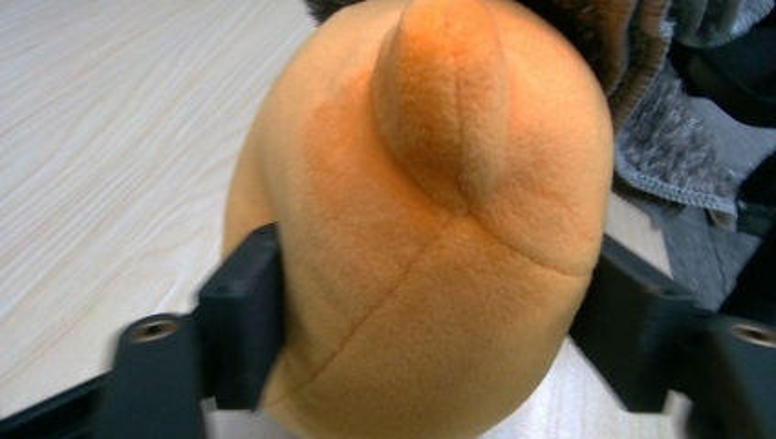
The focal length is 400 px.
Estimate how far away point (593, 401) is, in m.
0.154
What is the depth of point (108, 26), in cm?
36.1
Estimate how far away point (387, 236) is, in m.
0.065
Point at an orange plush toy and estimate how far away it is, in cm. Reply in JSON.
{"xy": [423, 169], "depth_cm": 6.2}
